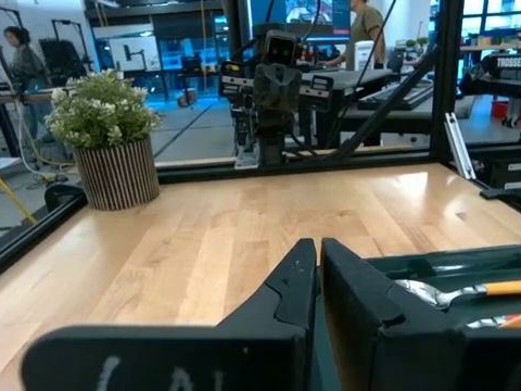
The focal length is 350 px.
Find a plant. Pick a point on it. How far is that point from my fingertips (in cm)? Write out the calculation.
Where the fingertips would meet: pixel (316, 260), depth ≈ 11.0 cm
Plant: pixel (101, 117), depth ≈ 55.3 cm
Forward = object depth - fingertip depth = 55.3 - 11.0 = 44.3 cm
Right of the fingertips ≈ -29.9 cm
Down from the fingertips ≈ -14.7 cm
Straight-line distance = √(forward² + right² + down²) = √(44.3² + (-29.9)² + (-14.7)²) = 55.4 cm
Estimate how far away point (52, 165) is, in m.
3.918
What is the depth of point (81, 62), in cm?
448.0
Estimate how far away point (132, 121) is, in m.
0.598
